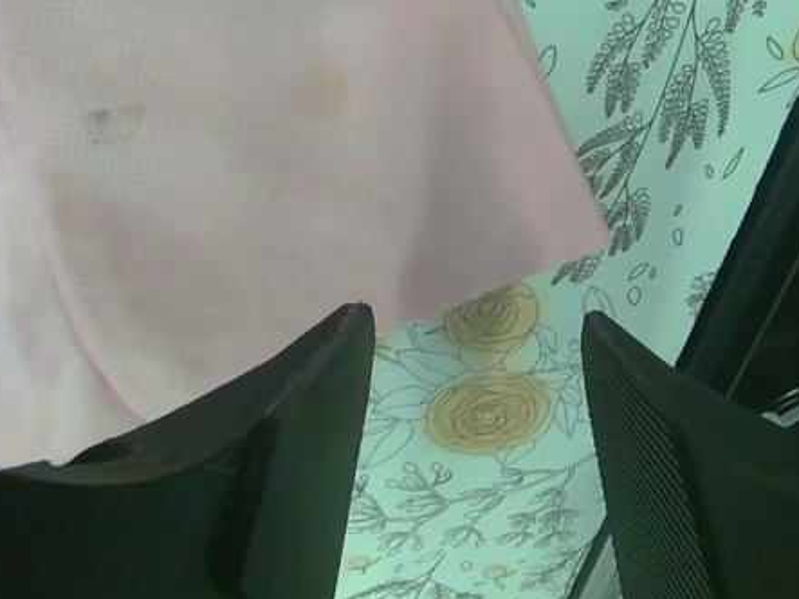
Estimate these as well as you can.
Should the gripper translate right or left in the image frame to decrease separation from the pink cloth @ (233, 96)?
left
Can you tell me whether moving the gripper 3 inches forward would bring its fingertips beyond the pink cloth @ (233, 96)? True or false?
true
